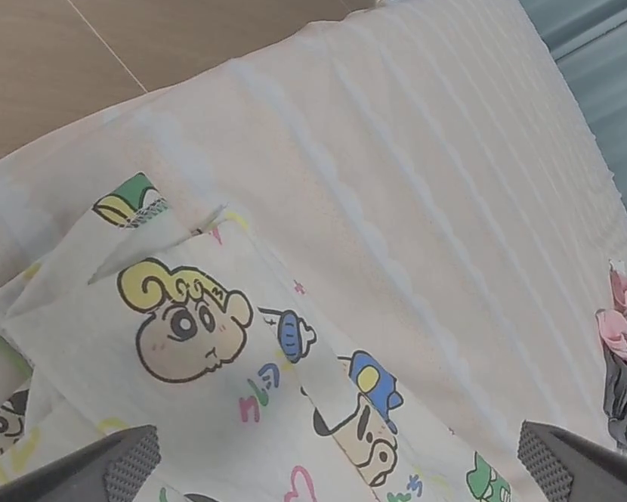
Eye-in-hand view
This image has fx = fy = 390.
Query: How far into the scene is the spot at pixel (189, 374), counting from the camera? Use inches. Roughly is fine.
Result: approximately 5 in
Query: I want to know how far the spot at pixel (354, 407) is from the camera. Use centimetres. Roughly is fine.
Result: approximately 16 cm
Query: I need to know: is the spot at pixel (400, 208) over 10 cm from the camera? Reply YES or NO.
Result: YES
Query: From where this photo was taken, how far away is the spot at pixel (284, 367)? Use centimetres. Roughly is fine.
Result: approximately 15 cm
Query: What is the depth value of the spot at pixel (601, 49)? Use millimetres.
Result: approximately 971 mm
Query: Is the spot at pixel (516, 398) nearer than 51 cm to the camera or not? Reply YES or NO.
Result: YES
